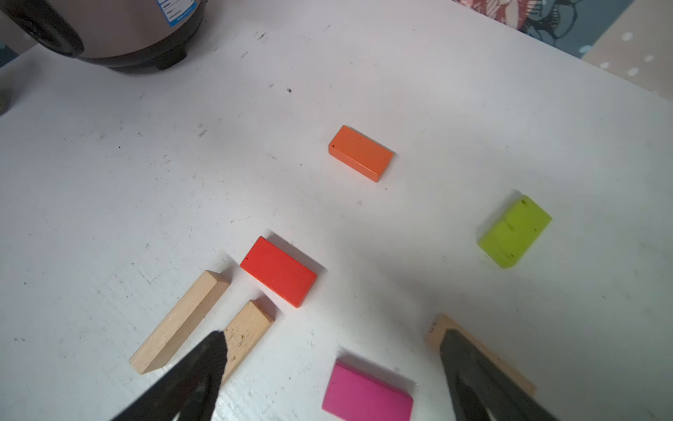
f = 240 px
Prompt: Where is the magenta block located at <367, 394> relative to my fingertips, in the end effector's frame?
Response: right 2.3 cm / down 10.0 cm / forward 3.4 cm

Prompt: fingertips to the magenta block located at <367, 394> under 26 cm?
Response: yes

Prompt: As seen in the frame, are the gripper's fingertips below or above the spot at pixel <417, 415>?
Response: above

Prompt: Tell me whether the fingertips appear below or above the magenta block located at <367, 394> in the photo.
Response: above

